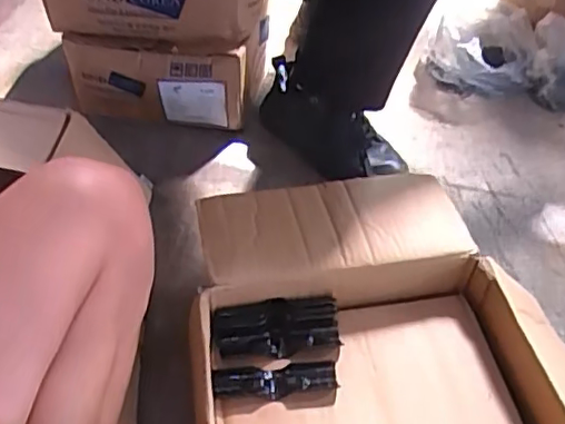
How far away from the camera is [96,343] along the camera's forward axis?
0.465m

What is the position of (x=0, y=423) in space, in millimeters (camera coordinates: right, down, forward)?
(-188, 141, 431)

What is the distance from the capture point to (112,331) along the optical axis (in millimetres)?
475

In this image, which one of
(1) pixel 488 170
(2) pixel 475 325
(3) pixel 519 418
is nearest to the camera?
(3) pixel 519 418

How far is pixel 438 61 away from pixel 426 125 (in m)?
0.133

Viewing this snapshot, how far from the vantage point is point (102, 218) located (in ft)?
1.540

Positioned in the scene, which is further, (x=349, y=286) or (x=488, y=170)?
(x=488, y=170)

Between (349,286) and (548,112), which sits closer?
(349,286)

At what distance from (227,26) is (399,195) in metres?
0.382

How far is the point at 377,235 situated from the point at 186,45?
442mm

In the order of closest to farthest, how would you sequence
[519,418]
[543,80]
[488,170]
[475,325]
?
[519,418], [475,325], [488,170], [543,80]

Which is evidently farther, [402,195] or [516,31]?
[516,31]

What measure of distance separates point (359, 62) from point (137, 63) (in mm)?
325

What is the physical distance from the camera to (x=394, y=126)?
1075 millimetres

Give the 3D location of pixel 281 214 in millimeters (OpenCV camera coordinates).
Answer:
(-1, 3, 747)

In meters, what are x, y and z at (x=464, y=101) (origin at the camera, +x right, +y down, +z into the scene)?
(0.317, -0.192, 1.128)

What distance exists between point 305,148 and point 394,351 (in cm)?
41.7

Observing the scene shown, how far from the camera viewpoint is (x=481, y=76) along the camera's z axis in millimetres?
1113

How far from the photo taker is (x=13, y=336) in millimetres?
432

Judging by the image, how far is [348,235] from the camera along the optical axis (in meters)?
0.731

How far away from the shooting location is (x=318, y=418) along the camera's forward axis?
0.639 m

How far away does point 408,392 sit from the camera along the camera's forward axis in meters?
0.659

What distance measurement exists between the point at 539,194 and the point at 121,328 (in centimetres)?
71.4
